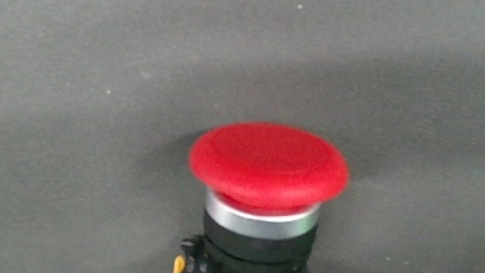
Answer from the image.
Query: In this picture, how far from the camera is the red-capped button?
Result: 11.8 centimetres or so.
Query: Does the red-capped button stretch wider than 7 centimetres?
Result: no
